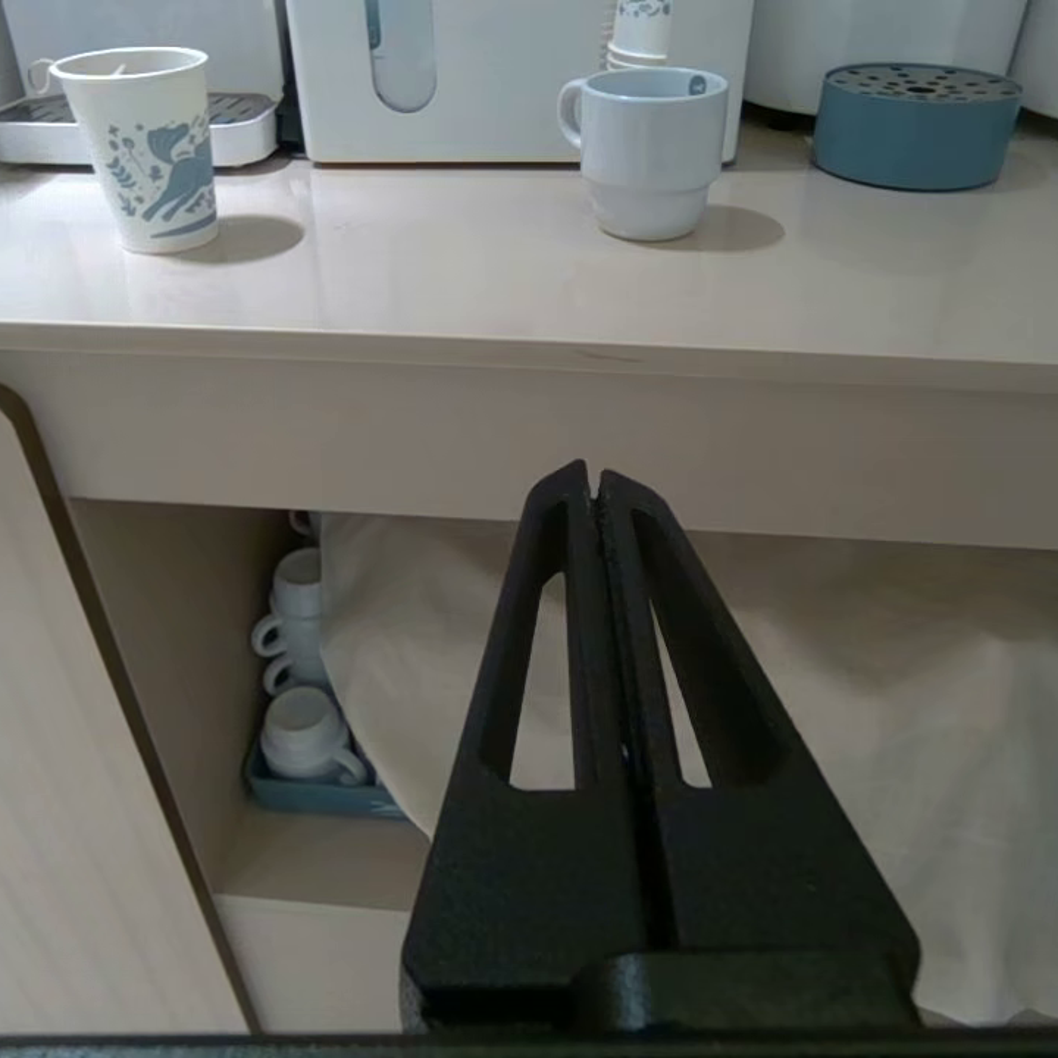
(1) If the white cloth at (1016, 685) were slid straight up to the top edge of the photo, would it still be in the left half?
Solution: no
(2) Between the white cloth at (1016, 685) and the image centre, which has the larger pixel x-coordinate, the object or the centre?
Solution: the object
